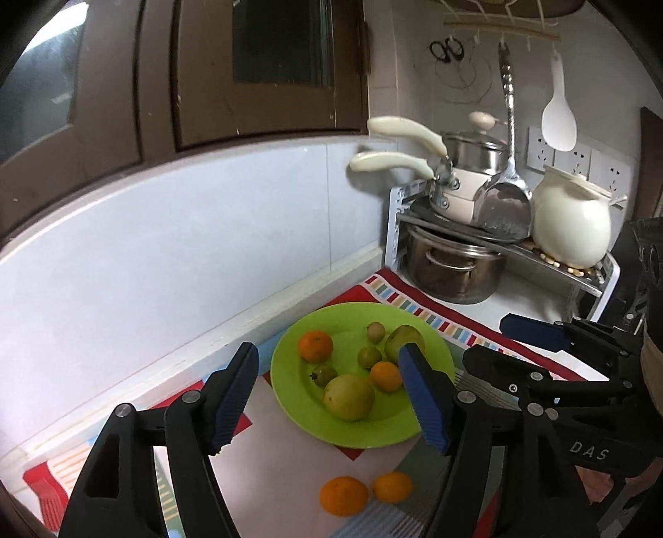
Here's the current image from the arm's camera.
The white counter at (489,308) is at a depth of 384 mm.
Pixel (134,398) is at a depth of 205 mm.
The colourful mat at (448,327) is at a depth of 355 mm.
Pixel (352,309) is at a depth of 375 mm.
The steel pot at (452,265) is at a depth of 361 mm.
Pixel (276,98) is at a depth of 283 mm.
